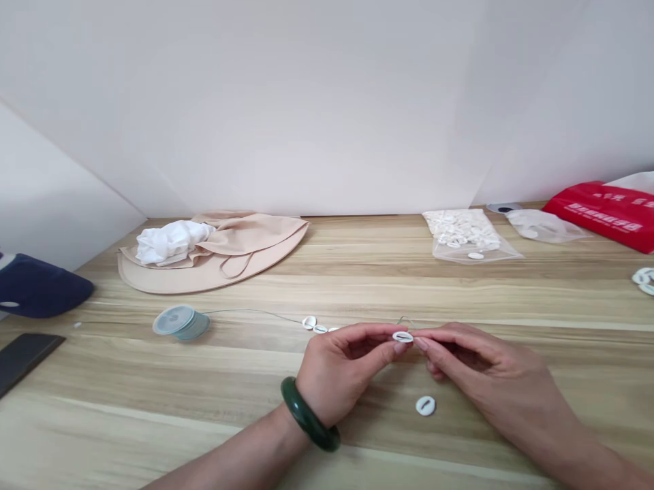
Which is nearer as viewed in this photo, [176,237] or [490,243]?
[490,243]

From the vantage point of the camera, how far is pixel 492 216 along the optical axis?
411 millimetres

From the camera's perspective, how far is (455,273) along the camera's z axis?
12.48 inches

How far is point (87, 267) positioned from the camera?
0.444 m

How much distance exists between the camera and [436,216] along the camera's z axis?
398mm

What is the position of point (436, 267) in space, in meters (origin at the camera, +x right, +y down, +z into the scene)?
(0.169, 0.046, 0.330)

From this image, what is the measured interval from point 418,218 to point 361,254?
0.169 metres

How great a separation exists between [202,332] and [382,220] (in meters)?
0.392

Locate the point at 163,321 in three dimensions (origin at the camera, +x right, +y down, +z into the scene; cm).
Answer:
(-20.7, 12.8, 26.8)

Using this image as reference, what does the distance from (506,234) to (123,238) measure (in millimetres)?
820

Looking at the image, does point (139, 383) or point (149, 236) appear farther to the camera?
point (149, 236)

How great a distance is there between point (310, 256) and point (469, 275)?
0.250 meters

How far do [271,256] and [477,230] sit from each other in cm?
36.2

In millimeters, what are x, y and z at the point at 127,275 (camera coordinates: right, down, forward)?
(-381, 78, 402)

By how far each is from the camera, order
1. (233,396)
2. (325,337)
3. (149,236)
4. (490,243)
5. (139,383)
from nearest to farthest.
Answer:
1. (325,337)
2. (233,396)
3. (139,383)
4. (490,243)
5. (149,236)

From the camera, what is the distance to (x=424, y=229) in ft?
1.324

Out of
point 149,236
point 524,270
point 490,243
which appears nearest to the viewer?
point 524,270

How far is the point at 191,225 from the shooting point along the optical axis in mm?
436

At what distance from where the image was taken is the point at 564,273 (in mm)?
296

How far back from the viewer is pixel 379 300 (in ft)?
0.966

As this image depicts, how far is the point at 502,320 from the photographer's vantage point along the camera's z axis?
0.253 m

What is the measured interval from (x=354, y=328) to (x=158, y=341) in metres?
0.277

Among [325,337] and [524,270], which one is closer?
[325,337]
